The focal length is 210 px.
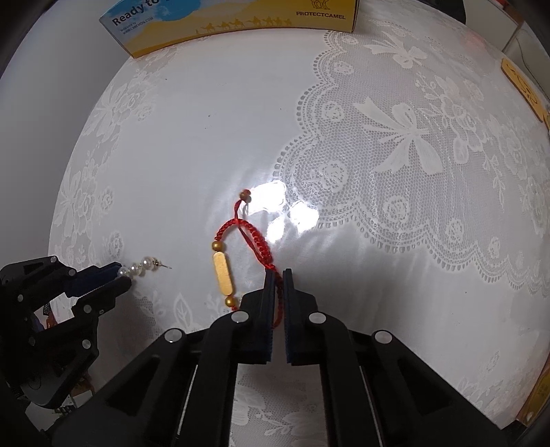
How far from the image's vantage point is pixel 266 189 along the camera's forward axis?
14.2 centimetres

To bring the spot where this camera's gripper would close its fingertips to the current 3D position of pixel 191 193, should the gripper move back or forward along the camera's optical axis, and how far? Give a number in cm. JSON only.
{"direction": "forward", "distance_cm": 2.0}

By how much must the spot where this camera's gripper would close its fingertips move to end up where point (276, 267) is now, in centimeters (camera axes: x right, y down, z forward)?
(-0.4, -0.9, 0.5)

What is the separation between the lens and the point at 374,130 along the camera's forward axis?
0.139 meters

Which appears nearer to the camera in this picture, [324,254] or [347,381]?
[347,381]

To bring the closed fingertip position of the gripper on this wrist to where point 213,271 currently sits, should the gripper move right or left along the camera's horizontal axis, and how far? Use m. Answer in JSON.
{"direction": "left", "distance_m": 0.047}

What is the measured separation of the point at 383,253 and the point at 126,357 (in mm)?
251

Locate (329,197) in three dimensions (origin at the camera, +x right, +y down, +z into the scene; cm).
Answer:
(3.2, -1.7, 13.6)

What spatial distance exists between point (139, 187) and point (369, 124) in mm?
201

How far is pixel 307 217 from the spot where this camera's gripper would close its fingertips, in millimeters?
44

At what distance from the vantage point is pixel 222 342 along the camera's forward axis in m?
0.061

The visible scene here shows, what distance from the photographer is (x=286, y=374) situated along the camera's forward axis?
122mm

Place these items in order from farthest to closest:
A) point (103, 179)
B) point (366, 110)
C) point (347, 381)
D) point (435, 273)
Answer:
point (103, 179), point (366, 110), point (435, 273), point (347, 381)

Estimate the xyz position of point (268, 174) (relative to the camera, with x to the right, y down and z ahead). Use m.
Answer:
(-0.008, -0.034, 0.144)

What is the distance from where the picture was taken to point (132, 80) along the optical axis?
7.54 inches

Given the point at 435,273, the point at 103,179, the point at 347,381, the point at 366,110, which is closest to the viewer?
the point at 347,381

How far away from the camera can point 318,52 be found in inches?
6.20

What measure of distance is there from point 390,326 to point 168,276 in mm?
166

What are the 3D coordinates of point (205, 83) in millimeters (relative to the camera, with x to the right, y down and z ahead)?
(-75, -139, 167)

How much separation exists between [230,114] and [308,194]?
3.74 inches

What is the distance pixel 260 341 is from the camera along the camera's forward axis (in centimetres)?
6.8

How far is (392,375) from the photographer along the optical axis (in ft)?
0.146

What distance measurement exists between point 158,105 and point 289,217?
18.4 cm

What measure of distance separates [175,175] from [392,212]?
166mm

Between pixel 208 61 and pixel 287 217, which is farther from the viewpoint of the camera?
pixel 208 61

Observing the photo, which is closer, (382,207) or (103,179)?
(382,207)

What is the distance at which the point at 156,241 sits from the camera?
5.83 inches
